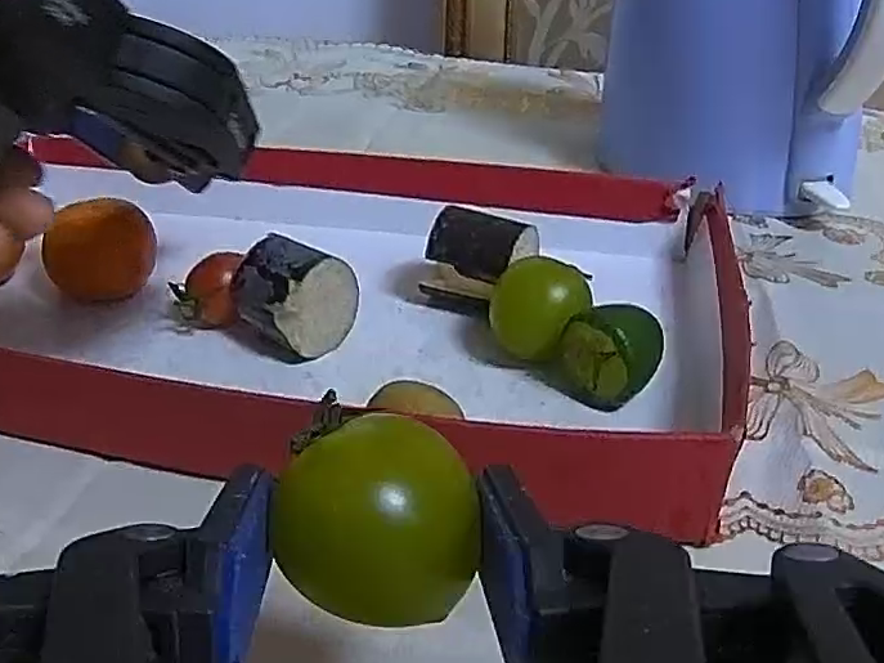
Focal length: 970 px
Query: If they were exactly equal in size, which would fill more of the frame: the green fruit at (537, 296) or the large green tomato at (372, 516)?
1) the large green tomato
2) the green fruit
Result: 1)
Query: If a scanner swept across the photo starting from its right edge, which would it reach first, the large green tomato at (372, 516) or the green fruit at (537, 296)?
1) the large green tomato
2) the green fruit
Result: 2)
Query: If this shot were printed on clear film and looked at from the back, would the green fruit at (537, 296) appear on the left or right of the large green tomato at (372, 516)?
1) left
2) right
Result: 1)
